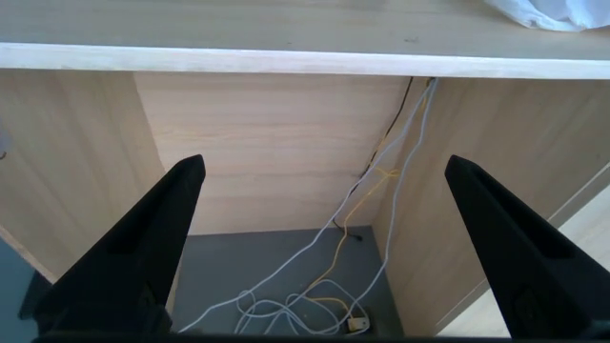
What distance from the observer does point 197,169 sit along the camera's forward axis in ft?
0.388

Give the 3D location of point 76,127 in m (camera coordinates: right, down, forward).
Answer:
(-0.380, -0.099, 0.519)

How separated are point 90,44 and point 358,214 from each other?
45.10 inches

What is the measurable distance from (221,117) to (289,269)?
632 mm

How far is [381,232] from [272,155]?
1.819ft

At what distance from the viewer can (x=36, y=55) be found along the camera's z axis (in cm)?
19.8

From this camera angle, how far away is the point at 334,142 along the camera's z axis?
96.8cm

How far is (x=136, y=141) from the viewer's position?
2.438ft

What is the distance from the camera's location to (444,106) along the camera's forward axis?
0.794 metres

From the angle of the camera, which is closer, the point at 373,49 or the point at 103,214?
the point at 373,49

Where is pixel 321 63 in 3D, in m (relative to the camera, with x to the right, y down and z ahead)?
(0.014, -0.085, 0.217)

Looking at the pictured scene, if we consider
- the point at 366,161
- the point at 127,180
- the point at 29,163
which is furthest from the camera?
the point at 366,161

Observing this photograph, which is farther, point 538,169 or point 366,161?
point 366,161

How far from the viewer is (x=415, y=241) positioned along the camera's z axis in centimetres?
98.8

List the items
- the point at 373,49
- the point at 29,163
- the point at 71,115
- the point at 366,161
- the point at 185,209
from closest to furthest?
the point at 185,209 → the point at 373,49 → the point at 29,163 → the point at 71,115 → the point at 366,161

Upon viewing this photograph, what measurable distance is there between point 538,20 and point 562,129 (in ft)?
0.922

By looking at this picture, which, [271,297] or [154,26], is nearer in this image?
[154,26]

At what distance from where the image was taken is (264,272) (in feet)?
3.861

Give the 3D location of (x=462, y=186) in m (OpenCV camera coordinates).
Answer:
(0.058, 0.000, 0.112)

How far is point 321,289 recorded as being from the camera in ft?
3.798

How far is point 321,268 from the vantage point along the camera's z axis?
3.943ft

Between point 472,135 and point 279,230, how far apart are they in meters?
0.809

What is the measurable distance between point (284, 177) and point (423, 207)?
0.451 m
